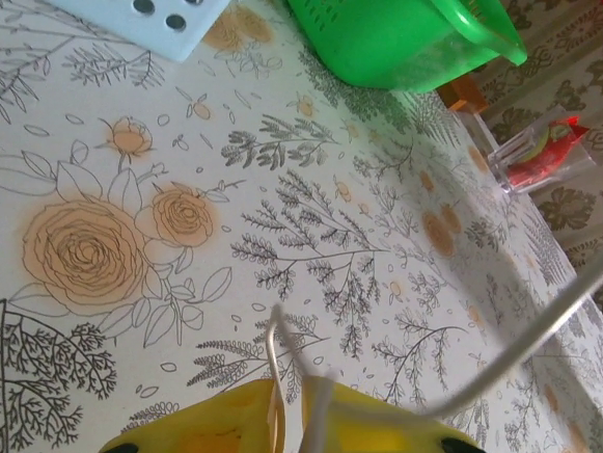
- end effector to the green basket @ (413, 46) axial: 235 millimetres
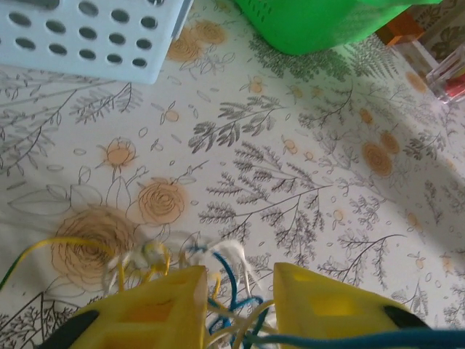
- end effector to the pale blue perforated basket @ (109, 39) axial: 105 millimetres
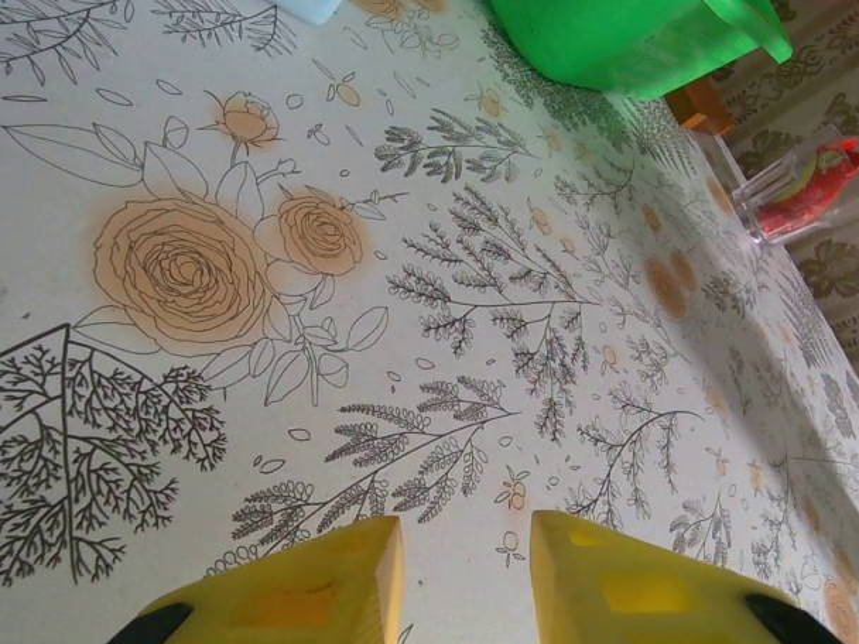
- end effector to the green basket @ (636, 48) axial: 260 millimetres
